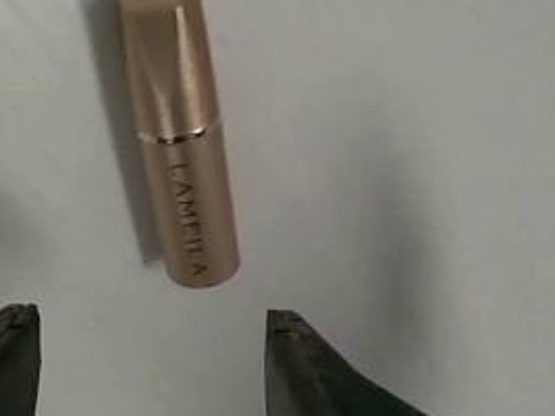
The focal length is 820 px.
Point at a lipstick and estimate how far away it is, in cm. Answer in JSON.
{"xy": [167, 59], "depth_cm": 18.0}
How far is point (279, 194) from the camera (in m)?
0.245
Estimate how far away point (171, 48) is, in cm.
17.9
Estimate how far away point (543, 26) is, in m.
0.280
